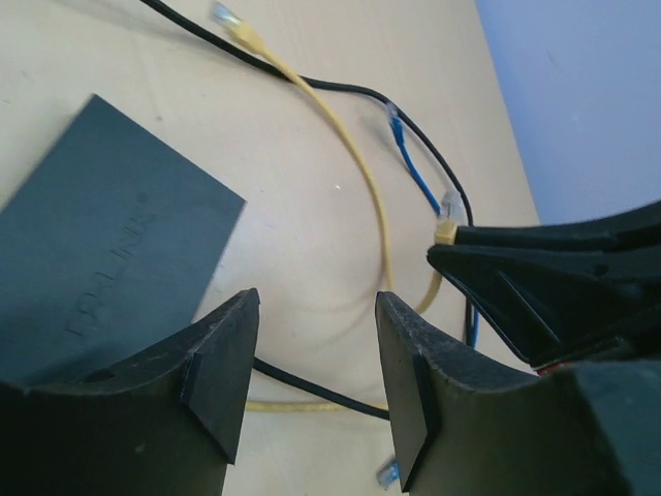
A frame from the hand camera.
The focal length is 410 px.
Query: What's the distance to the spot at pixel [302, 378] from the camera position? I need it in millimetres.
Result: 291
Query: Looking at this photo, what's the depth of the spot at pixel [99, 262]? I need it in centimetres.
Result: 19.2
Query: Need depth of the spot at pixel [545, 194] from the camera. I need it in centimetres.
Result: 69.0
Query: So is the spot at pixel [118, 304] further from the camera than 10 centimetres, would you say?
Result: Yep.
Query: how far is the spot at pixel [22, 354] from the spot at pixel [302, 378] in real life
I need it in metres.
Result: 0.171
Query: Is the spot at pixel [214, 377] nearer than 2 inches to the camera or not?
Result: Nope.
